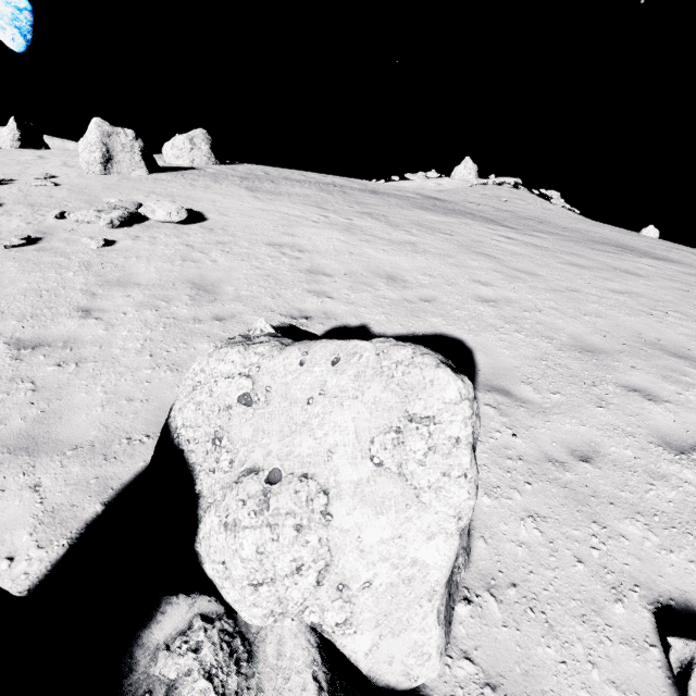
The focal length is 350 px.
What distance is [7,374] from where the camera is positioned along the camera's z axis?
15.6ft

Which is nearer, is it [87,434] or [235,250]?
[87,434]

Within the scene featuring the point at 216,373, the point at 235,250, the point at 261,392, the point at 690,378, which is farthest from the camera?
the point at 235,250

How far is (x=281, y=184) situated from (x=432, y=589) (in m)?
19.6

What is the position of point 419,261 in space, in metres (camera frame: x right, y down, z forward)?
(1.96, -2.38, 9.58)

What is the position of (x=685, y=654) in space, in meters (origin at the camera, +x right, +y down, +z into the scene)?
(2.48, 2.25, 2.56)

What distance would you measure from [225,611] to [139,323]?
204 inches

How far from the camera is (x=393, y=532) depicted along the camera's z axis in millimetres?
2139

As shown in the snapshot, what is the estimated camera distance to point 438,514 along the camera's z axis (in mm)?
2137

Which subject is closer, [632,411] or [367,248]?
[632,411]

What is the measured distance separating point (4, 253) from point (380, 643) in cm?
1084

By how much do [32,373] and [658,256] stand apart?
2120 centimetres

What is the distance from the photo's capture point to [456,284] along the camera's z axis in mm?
8391

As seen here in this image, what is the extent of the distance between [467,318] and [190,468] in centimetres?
578

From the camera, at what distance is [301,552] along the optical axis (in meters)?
2.09

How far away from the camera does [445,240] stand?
11.7 metres

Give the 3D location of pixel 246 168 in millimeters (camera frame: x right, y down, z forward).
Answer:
(-6862, -12146, 23484)

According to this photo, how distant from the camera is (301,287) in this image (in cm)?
756

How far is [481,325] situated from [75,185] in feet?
55.7

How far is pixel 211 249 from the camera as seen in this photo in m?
9.11

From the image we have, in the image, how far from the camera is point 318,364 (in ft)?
8.40

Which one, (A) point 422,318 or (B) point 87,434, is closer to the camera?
(B) point 87,434

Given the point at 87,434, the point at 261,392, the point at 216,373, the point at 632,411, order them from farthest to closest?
the point at 632,411
the point at 87,434
the point at 216,373
the point at 261,392
